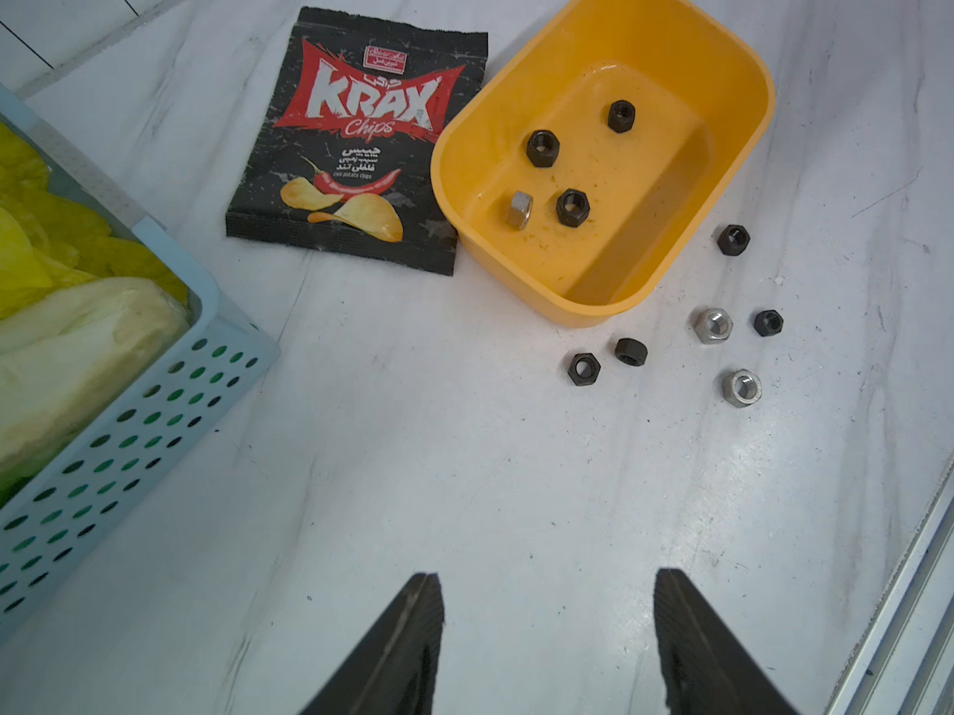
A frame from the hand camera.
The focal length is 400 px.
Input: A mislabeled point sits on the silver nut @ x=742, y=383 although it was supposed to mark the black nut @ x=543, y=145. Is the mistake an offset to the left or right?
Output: right
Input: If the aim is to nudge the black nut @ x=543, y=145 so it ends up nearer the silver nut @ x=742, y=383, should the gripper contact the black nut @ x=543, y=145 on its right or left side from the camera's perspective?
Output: left
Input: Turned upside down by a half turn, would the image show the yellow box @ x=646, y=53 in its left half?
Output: yes
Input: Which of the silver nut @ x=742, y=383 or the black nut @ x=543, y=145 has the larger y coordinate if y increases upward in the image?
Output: the black nut
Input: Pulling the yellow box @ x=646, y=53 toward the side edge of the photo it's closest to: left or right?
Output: right
